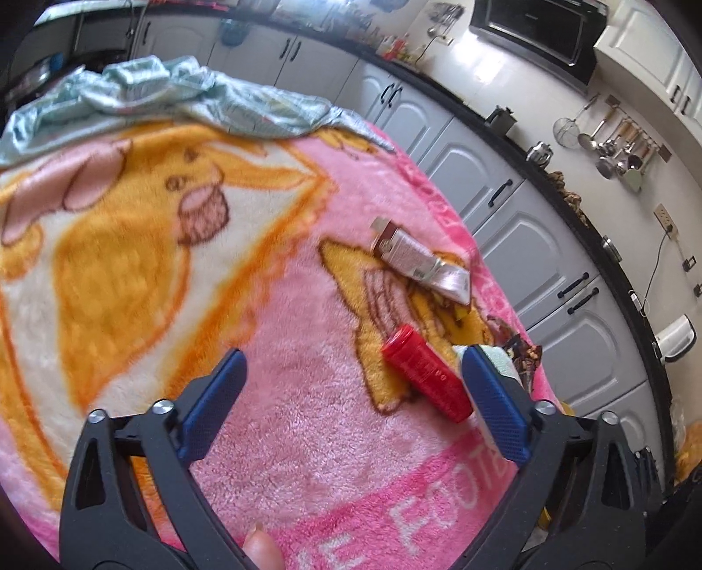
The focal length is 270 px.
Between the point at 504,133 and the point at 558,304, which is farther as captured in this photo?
the point at 504,133

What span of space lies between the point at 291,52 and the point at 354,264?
1483 mm

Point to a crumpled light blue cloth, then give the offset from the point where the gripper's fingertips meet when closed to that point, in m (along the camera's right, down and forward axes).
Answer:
(176, 97), offset (-0.242, -0.287, 0.120)

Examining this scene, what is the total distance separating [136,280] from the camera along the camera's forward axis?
0.141m

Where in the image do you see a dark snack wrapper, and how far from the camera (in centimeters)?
(522,351), 25.6 centimeters

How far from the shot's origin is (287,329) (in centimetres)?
18.1

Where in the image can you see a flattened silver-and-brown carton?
(417, 259)

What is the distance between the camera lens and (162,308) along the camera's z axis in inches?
5.60

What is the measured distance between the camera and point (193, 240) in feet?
0.598

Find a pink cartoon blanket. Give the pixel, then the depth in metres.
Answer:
[299,439], 0.138 metres

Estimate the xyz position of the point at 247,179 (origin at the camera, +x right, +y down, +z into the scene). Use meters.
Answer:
(-0.108, -0.103, 0.254)

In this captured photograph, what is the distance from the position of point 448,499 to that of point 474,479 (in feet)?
0.119

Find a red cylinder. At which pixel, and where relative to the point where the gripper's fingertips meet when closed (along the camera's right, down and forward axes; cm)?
[424, 373], offset (5.4, 3.5, 5.7)

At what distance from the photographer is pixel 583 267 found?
1.939 feet

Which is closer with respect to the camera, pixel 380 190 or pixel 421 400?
pixel 421 400

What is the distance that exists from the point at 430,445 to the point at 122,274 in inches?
10.12

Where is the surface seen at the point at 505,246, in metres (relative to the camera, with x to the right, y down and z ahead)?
(0.527, -0.112, 0.811)

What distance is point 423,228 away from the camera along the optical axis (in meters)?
0.367

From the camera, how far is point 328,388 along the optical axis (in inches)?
6.61

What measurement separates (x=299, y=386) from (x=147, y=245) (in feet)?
0.496

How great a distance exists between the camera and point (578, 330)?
0.610m

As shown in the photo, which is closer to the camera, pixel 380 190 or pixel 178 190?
pixel 178 190
